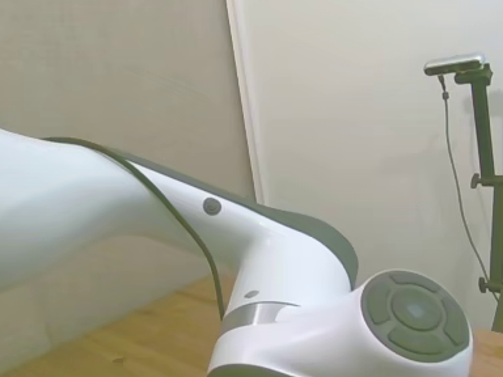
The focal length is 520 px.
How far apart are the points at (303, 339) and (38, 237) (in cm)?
17.3
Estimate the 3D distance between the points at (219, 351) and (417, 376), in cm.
13.3
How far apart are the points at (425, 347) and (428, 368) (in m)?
0.014
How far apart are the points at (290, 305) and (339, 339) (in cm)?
5.0
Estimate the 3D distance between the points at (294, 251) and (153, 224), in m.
0.110
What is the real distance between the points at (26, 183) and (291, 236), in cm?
19.0
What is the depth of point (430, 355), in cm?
29.8
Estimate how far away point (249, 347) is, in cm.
33.5
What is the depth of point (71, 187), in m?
0.325
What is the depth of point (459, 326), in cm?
31.5
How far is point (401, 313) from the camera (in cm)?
31.2
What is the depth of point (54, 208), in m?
0.313
